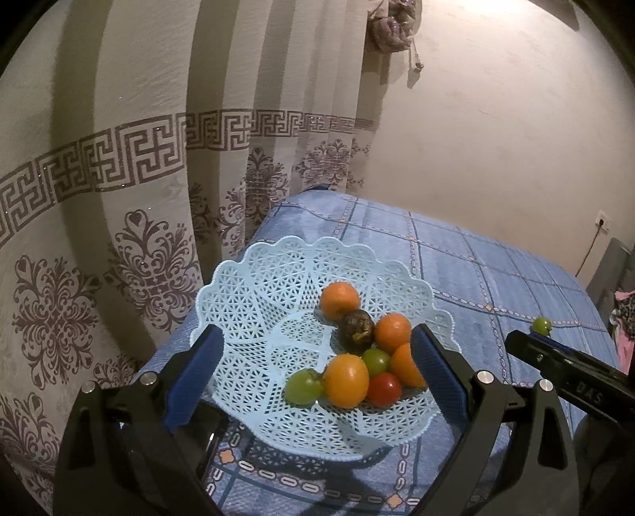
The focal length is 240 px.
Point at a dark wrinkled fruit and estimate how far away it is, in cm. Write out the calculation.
Pixel: (356, 327)
Edge pixels: (340, 345), (371, 318)
Size in pixels = √((371 − 340)² + (345 − 318)²) = 41 px
Physical size ≈ 3.6 cm
Distance = focal length × physical size ÷ size in pixels = 240 × 3.6 ÷ 41 = 21.1 cm
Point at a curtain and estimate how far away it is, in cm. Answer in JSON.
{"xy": [118, 198], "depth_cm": 13.8}
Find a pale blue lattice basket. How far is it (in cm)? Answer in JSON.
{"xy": [254, 278], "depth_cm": 23.1}
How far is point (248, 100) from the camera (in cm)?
22.5
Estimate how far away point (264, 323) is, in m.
0.223
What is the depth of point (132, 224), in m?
0.155
